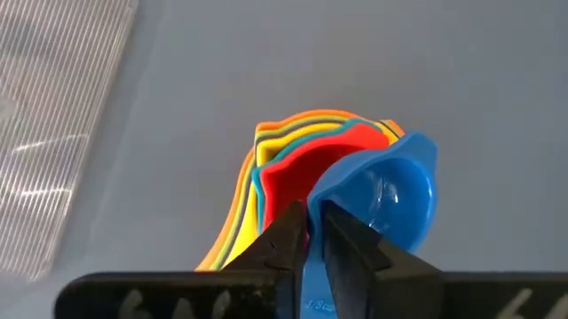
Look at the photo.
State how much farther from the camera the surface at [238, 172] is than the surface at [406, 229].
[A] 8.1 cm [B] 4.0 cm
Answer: A
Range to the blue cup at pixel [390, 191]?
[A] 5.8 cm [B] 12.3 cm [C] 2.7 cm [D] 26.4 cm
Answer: B
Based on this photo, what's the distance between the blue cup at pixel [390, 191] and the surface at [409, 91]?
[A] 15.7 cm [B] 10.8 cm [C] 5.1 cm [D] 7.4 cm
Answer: B
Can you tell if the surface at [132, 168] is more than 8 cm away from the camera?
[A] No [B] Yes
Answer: B
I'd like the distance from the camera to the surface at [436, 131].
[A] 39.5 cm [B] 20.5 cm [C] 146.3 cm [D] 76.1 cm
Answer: B
